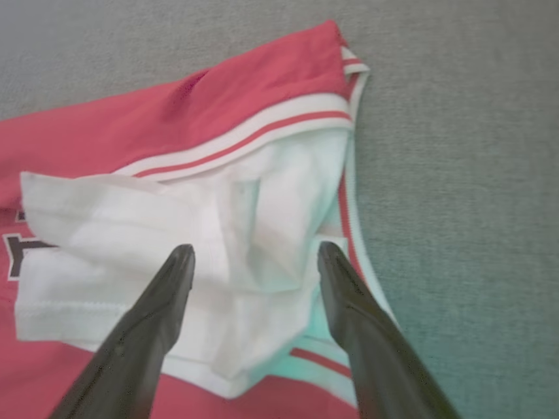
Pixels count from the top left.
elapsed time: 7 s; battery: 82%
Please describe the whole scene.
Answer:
A red and white piece of fabric with striped trim lies partly folded over on a plain grey surface. Two dark gripper fingers reach in from the bottom of the view, on either side of the folded white part.
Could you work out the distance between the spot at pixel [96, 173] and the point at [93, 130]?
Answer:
Approx. 30 mm
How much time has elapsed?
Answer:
7 seconds
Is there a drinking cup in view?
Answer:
No, there isn't.
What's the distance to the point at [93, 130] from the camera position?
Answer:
Approx. 168 mm
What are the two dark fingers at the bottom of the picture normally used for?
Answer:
They are used for gripping and picking things up.
